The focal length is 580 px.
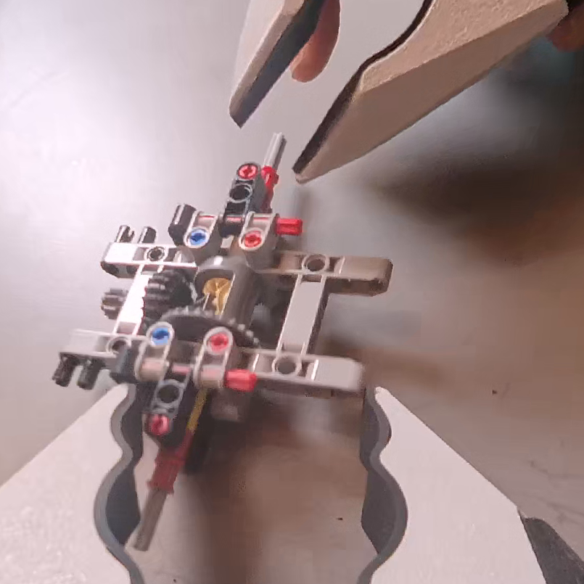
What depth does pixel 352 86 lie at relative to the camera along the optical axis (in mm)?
151

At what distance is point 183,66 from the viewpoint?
0.815 feet

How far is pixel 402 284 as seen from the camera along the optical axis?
0.606ft

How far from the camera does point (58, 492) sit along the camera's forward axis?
89 mm

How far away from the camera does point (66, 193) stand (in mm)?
219

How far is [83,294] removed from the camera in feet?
0.635

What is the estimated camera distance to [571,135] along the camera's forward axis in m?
0.210

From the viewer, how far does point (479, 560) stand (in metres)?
0.079

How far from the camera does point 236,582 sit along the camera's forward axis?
137 millimetres
